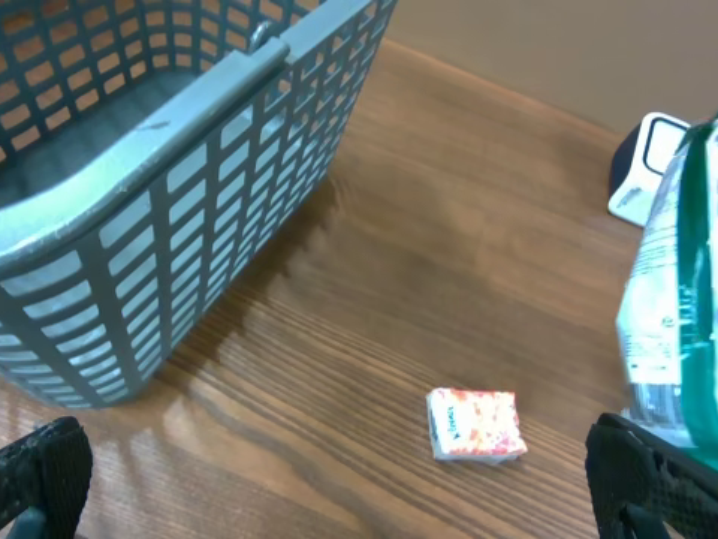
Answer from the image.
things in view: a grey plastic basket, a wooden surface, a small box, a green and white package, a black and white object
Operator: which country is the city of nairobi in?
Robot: nairobi is in kenya.
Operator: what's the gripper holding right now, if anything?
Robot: nothing, it looks empty
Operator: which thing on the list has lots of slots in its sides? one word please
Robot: basket
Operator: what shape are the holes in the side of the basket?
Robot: rounded rectangles
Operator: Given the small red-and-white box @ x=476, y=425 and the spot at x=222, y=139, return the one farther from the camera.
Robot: The small red-and-white box @ x=476, y=425 is more distant.
